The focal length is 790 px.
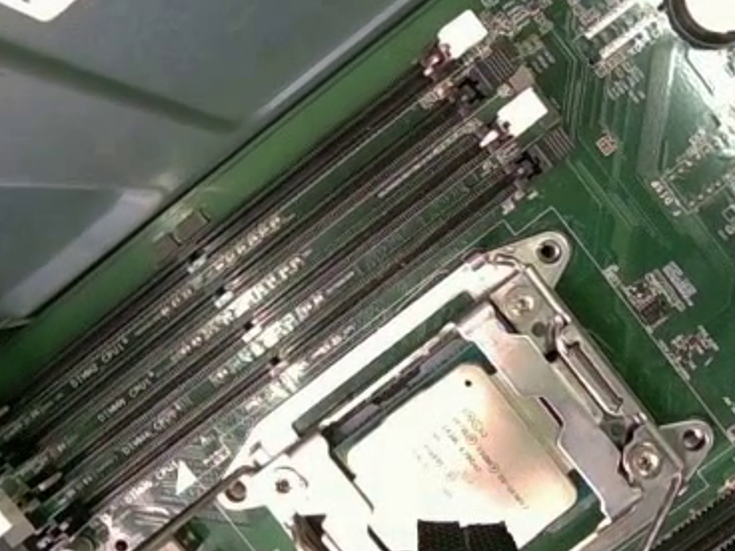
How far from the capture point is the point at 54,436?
0.195m

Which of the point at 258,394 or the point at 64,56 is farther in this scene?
the point at 258,394

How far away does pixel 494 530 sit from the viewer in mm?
149

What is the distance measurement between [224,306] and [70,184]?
5.7cm

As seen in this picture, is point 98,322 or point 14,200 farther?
point 98,322

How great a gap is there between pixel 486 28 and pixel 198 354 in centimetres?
10.1

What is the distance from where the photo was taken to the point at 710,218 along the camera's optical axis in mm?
177

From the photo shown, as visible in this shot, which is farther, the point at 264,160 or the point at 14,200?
the point at 264,160

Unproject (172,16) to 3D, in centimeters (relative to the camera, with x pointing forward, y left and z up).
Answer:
(10.4, 2.5, 3.4)

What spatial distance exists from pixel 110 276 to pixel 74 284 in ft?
0.036

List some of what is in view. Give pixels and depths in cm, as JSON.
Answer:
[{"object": "silvery-tan cpu", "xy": [458, 458], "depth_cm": 18.0}, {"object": "silvery cpu cover", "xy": [578, 378], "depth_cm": 17.7}]

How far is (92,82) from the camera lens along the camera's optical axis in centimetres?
10.5

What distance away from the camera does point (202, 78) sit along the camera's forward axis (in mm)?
133

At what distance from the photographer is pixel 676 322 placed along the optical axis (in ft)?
0.590

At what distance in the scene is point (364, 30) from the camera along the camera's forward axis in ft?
0.571

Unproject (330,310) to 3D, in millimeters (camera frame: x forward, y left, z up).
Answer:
(186, 8, -8)

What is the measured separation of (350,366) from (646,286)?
0.071m

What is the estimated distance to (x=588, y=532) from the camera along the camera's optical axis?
0.185 meters
